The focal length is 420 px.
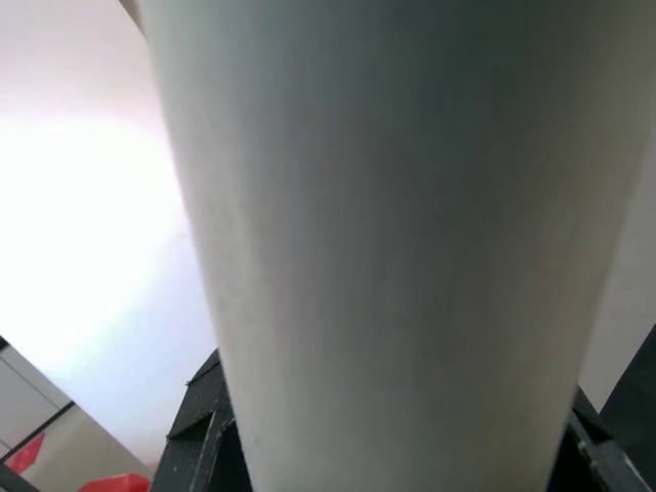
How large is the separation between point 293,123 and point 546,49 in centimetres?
2.7

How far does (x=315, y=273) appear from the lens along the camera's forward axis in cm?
5.1

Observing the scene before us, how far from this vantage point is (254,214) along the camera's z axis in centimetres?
5.3

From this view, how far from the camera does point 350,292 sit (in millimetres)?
50

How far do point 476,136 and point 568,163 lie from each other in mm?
12

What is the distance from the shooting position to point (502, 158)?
0.044 meters

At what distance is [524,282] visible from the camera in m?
0.050

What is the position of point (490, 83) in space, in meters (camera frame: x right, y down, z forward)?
(0.016, -0.016, 0.042)

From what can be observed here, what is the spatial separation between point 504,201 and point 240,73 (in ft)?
0.111

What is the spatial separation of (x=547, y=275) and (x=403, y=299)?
0.060 ft

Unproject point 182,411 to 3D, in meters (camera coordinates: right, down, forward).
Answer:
(-0.025, 0.029, 0.072)

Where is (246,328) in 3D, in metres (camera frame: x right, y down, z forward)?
(-0.012, 0.012, 0.060)

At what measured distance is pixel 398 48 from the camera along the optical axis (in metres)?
0.041

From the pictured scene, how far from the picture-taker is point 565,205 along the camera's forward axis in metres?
0.048

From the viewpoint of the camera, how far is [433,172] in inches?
1.77

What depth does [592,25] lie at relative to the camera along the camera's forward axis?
0.042 meters
